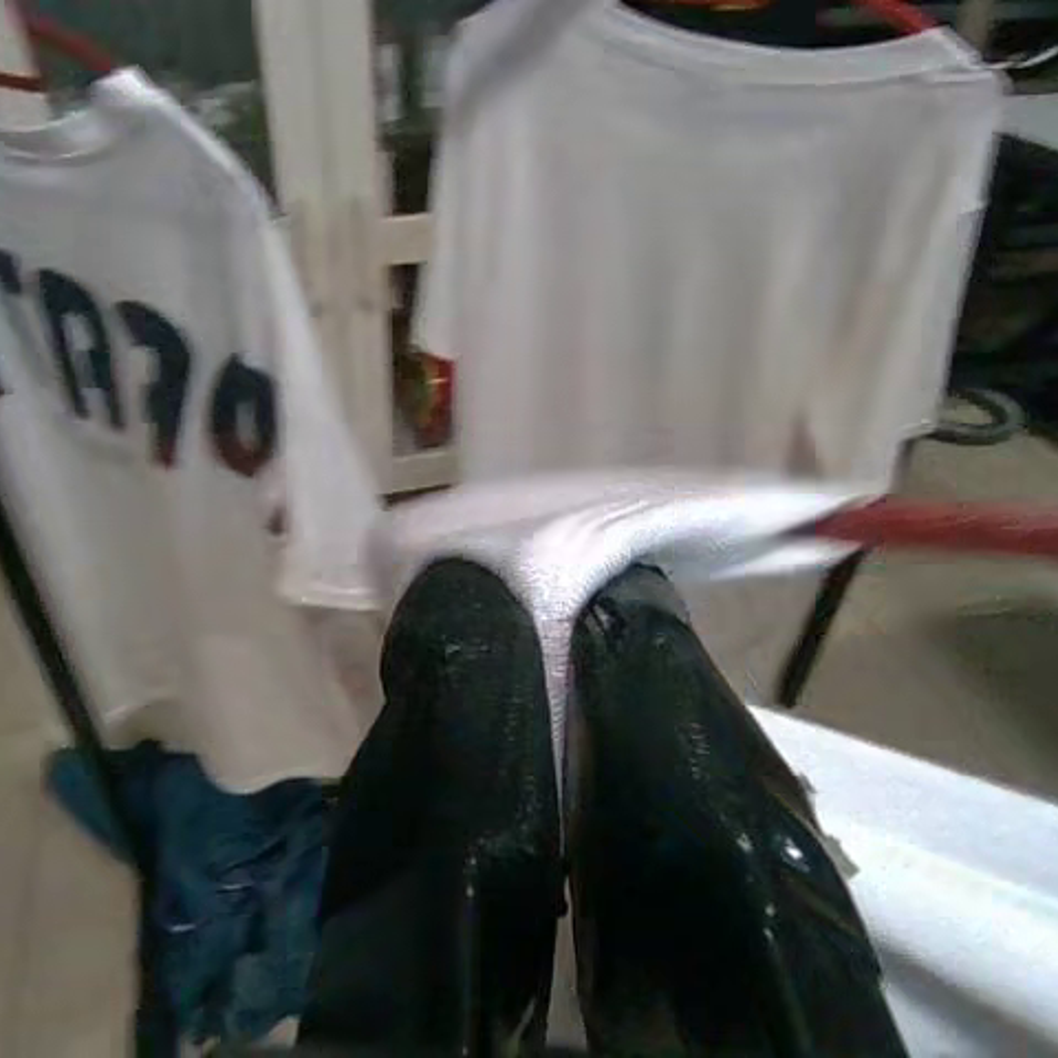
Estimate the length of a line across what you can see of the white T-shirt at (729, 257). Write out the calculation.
Physical span ≈ 37.0 cm
Edge pixels: (435, 230), (963, 279)
Span in pixels = √((963 - 435)² + (279 - 230)²) = 530 px
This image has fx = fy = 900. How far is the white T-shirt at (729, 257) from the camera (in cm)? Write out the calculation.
Distance = focal length × physical span / span in pixels = 900 × 37.0 / 530 = 62.8 cm
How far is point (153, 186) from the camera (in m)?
0.448
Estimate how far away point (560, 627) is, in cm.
7.9
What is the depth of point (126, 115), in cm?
42.9
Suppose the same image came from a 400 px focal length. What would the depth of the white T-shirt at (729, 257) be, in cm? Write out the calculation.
Distance = focal length × physical span / span in pixels = 400 × 37.0 / 530 = 27.9 cm
